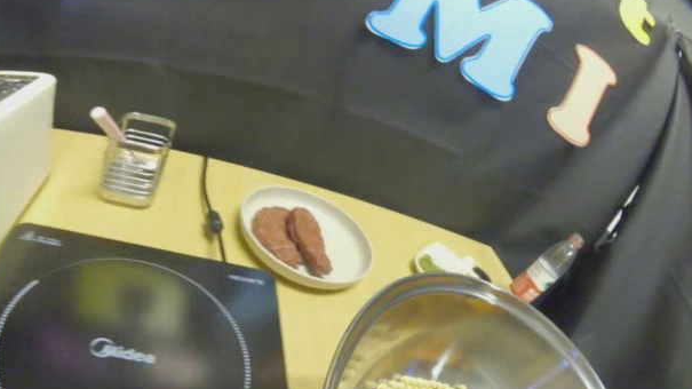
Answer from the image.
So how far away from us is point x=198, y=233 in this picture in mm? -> 457 mm.
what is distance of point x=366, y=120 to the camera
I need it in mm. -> 710 mm.
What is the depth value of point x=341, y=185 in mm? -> 781 mm.
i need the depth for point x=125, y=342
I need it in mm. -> 224 mm.
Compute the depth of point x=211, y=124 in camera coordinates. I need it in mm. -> 622 mm.
